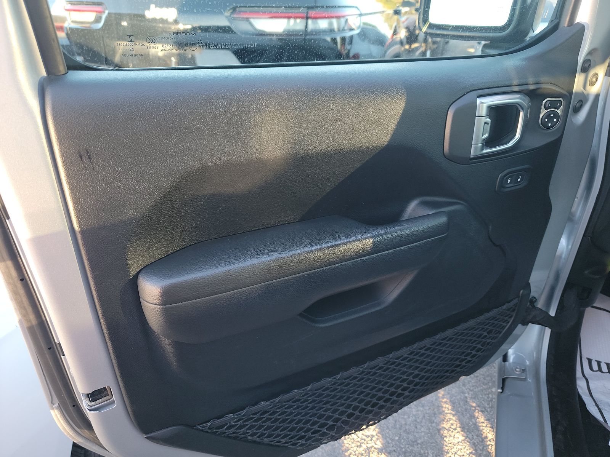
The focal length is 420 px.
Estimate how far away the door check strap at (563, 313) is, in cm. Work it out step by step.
Opposite edges: (521, 322), (579, 305)
Real size ~ 14.6 cm
Size in pixels = sqrt((579 - 521)**2 + (322 - 305)**2) = 60 px
Distance from the camera = focal length * real size / size in pixels = 420 * 14.6 / 60 = 102.2 cm
